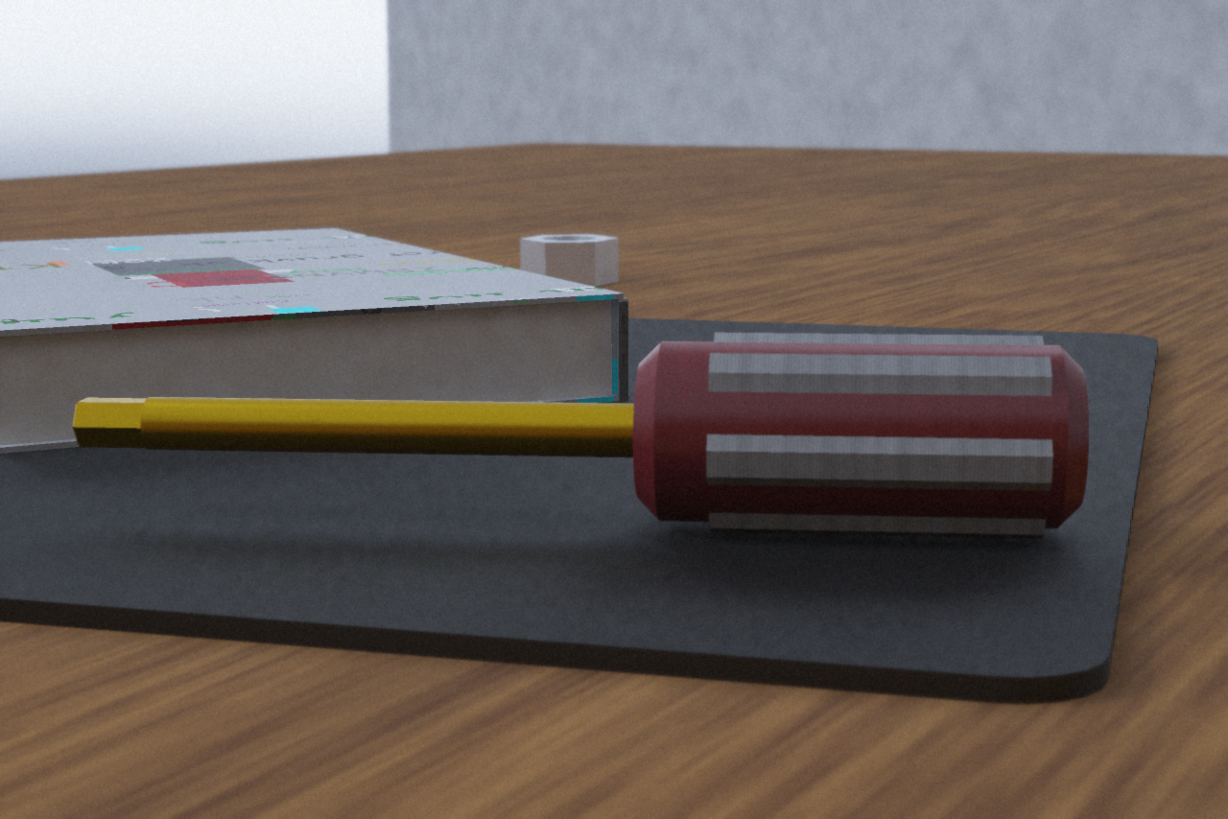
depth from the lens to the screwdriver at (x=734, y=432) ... 26.0 cm
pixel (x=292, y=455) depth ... 32.7 cm
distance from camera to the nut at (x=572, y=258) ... 59.4 cm
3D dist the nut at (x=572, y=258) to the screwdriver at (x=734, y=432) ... 33.8 cm
